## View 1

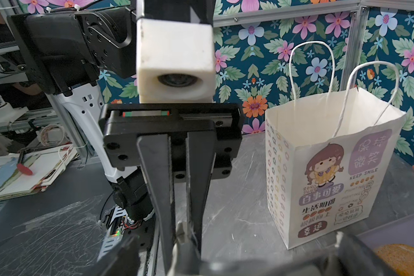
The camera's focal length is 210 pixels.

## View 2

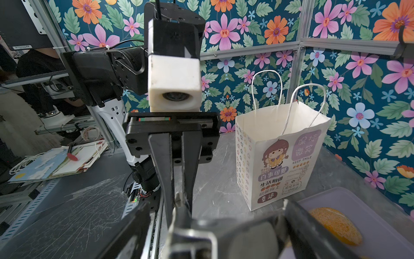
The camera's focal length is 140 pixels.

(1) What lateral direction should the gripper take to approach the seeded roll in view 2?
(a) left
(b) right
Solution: (b)
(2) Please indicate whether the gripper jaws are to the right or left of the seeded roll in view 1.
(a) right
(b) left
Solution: (b)
